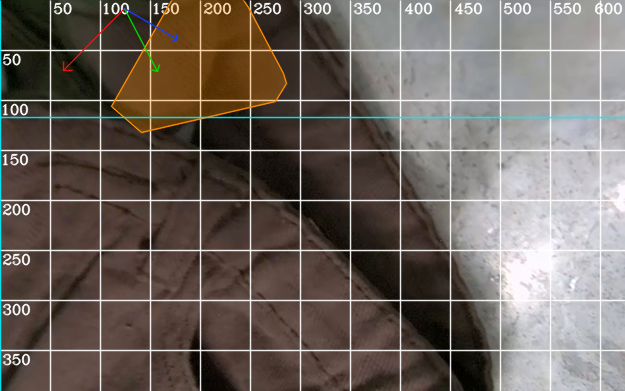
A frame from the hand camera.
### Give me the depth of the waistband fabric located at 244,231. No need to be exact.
111mm.

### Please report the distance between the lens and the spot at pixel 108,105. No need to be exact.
97mm.

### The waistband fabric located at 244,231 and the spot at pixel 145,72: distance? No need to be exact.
47mm.

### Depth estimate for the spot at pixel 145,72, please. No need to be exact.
90mm.

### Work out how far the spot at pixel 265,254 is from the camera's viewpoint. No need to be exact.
112mm.

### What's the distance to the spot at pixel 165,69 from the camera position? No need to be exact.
91mm.

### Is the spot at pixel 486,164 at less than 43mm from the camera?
No.

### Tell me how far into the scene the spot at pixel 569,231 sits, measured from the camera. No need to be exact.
102mm.

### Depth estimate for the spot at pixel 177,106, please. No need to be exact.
100mm.

